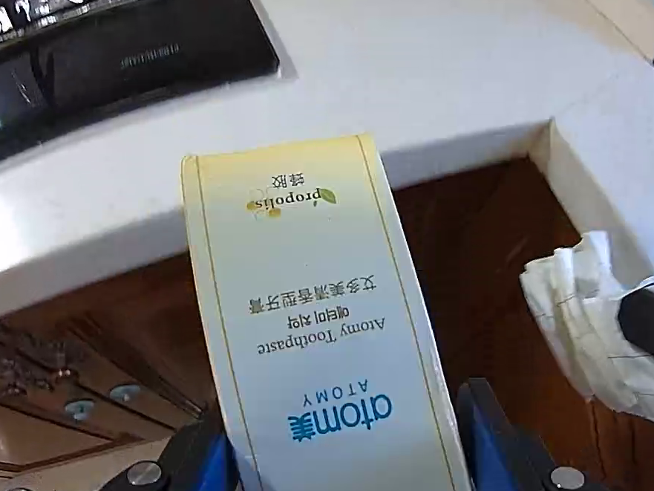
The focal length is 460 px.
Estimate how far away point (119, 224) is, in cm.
19.8
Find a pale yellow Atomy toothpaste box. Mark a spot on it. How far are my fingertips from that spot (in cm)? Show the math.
Where the fingertips would meet: at (348, 391), depth ≈ 13.1 cm
Pale yellow Atomy toothpaste box: at (330, 365), depth ≈ 9.8 cm
Forward = object depth − fingertip depth = 9.8 − 13.1 = -3.3 cm
Right of the fingertips ≈ -0.4 cm
Down from the fingertips ≈ -1.5 cm
Straight-line distance = √(forward² + right² + down²) = √((-3.3)² + (-0.4)² + (-1.5)²) = 3.6 cm
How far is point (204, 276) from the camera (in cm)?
9.8
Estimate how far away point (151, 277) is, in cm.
28.9
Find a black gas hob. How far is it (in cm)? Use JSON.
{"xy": [56, 15], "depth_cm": 24.4}
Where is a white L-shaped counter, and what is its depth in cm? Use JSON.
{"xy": [501, 82], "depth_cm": 27.0}
